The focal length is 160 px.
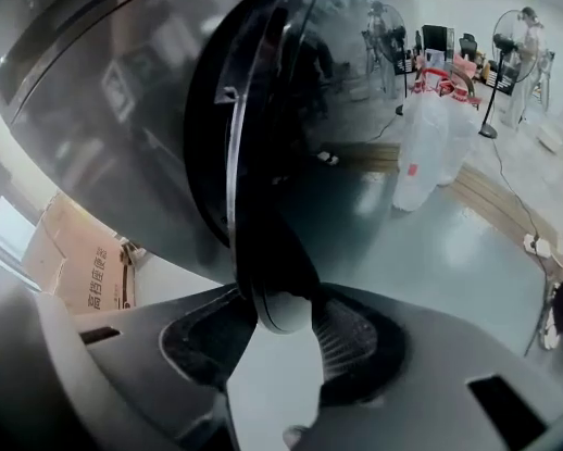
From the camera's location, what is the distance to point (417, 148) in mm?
379

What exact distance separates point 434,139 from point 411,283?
1.597 feet

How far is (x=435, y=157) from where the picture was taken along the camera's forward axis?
400 mm

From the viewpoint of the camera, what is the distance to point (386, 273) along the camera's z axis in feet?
1.74

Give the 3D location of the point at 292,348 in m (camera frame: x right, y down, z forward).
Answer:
(0.038, 0.434, 0.522)

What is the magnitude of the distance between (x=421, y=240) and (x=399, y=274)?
0.18 metres

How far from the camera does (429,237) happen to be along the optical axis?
21.47 inches

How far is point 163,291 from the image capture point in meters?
0.80

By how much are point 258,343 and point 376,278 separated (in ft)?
1.61

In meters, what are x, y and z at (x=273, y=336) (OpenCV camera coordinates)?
(-0.031, 0.411, 0.562)

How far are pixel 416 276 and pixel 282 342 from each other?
53.9cm

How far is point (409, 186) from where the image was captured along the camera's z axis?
0.51 meters

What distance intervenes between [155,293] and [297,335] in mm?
819

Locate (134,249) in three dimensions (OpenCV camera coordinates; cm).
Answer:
(-110.1, 20.9, 101.2)

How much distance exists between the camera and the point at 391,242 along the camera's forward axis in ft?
1.88

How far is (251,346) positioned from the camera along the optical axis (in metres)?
0.56

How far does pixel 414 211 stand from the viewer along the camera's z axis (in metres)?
0.62
